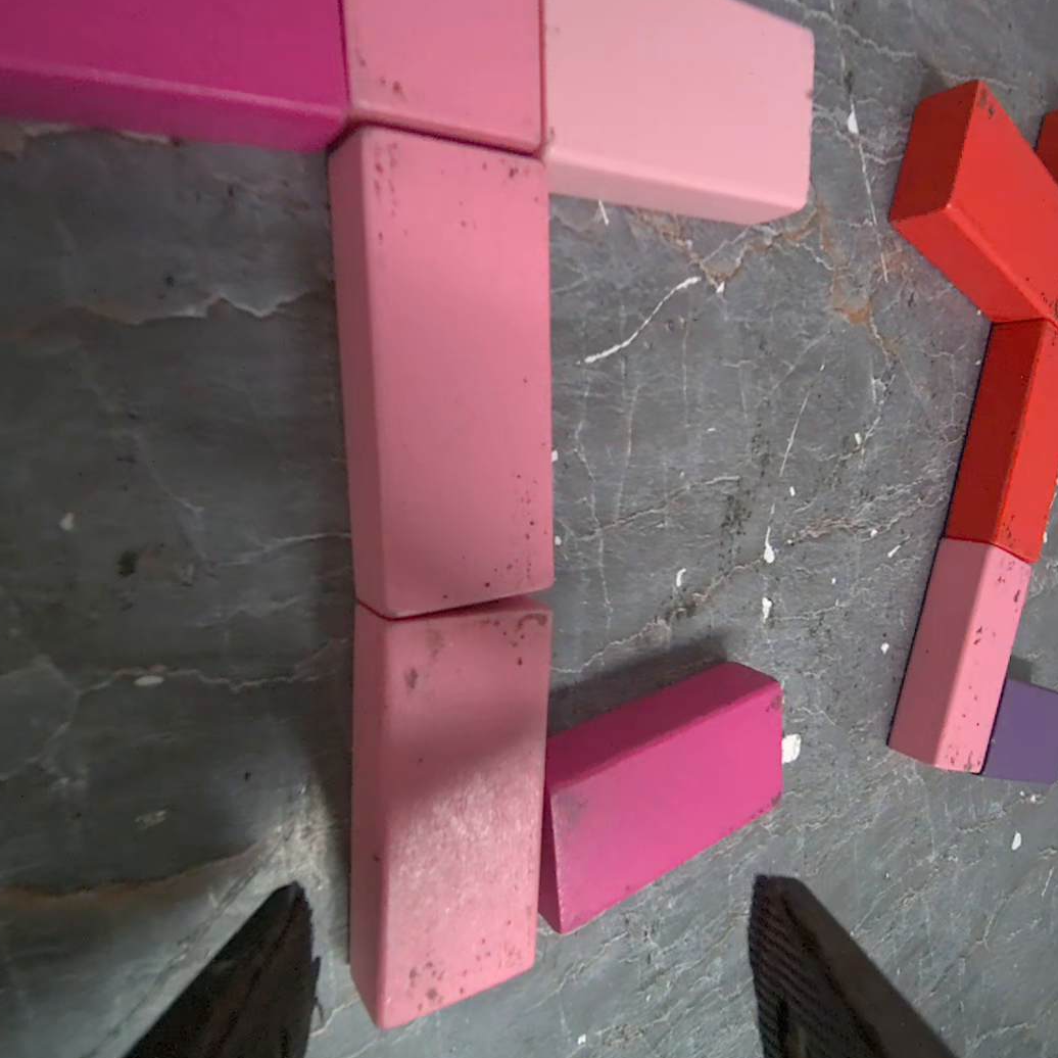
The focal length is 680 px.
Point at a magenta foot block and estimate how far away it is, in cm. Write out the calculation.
Location: (664, 789)
Edges: (607, 712), (695, 856)
Span in pixels = √((695 − 607)² + (856 − 712)²) = 169 px
Actual span ≈ 3.3 cm
Distance = focal length × actual span / span in pixels = 680 × 3.3 / 169 = 13.3 cm
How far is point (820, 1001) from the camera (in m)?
0.07
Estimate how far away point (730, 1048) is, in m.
0.18
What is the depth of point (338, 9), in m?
0.08
